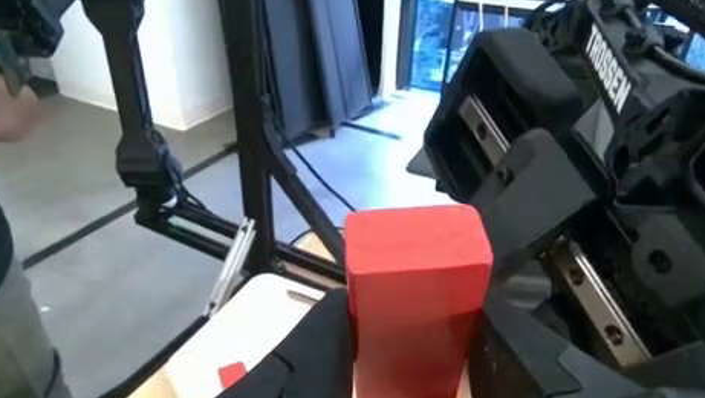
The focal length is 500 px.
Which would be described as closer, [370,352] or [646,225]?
[370,352]

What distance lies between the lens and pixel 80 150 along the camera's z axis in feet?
9.85

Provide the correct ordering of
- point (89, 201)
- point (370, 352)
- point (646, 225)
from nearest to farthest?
point (370, 352) < point (646, 225) < point (89, 201)

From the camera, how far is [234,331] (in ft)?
1.96

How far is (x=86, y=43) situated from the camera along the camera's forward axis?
3.34m

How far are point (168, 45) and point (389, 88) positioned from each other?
1590mm

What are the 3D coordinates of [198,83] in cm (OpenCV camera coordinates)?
(-101.1, -75.3, 329.7)

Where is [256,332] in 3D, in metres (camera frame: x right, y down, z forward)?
(-0.121, 0.169, 0.618)

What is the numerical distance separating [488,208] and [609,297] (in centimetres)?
3.9

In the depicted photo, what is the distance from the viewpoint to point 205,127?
11.109 ft

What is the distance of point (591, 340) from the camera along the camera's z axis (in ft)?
0.44

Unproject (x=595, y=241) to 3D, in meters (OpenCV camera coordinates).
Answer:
(0.069, 0.012, 0.139)

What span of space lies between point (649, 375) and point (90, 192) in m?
2.87

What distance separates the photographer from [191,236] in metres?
0.85

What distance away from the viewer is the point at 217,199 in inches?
102.76

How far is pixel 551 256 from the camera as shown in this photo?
0.468 ft

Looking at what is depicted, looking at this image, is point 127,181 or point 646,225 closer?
point 646,225

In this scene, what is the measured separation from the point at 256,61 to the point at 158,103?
9.832ft

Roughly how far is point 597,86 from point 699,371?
0.09 meters

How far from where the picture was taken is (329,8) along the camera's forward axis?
123.07 inches

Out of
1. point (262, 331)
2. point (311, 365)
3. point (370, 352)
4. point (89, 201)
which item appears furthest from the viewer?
point (89, 201)

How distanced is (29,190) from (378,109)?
7.418 ft

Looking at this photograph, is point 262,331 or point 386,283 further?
point 262,331
